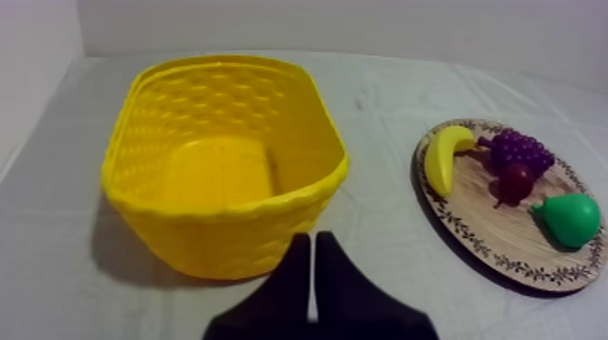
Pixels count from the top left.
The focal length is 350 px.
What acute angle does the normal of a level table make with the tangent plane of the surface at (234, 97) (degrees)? 6
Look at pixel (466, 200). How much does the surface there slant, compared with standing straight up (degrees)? 83
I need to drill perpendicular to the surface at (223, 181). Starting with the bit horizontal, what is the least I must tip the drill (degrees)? 89
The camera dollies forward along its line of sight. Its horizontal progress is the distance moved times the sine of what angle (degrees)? 47
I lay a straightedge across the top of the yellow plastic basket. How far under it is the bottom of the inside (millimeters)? 114
